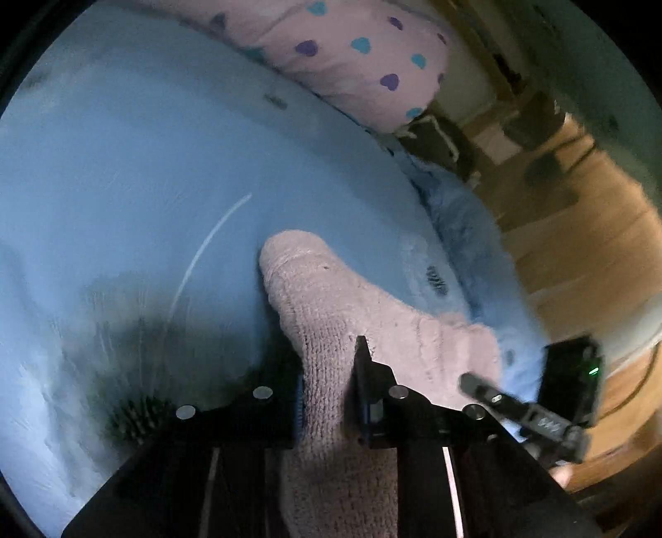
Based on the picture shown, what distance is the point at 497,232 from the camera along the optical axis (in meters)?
0.638

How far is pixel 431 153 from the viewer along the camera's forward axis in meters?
0.858

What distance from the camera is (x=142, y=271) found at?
11.3 cm

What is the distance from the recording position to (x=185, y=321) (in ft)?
0.397

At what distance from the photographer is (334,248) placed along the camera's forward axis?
0.798 feet

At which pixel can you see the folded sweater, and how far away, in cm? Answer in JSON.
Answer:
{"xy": [331, 315], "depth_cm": 12.9}

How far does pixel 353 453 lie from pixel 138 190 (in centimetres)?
18.8

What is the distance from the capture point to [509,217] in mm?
783

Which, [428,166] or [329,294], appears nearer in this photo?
[329,294]

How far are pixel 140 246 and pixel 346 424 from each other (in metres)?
0.140

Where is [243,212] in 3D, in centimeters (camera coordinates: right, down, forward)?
(-6.6, -4.9, 18.4)

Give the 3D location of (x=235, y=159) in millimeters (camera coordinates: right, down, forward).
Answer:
(-89, -109, 208)

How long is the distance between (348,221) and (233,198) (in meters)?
0.143

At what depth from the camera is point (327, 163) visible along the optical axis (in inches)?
13.20

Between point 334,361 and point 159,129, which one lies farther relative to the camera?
point 159,129

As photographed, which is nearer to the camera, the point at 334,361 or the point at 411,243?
the point at 334,361

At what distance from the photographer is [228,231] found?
0.166 meters

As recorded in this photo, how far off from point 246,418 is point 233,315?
8.5 centimetres

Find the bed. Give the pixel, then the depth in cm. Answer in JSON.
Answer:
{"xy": [123, 166], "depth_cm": 12.2}
